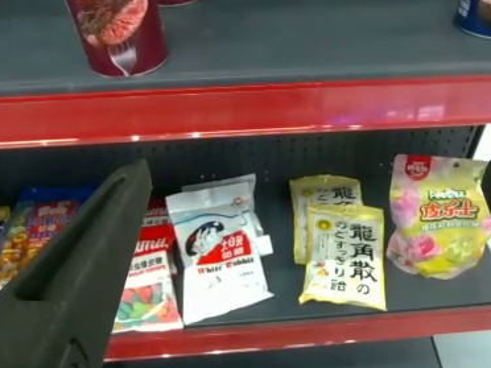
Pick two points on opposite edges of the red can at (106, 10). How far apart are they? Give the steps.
Physical span: about 6.2 cm
Edges: (72, 18), (156, 0)
Span in the image = sqrt((156 - 72)^2 + (18 - 0)^2) = 86 px
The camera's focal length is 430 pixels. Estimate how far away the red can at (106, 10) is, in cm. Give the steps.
Depth = focal length * physical span / span in the image = 430 * 6.2 / 86 = 31.0 cm
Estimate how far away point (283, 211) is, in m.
0.80
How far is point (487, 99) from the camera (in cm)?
36.2
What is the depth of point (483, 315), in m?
0.68
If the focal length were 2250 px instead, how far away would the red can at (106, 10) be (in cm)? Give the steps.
Depth = focal length * physical span / span in the image = 2250 * 6.2 / 86 = 162.2 cm
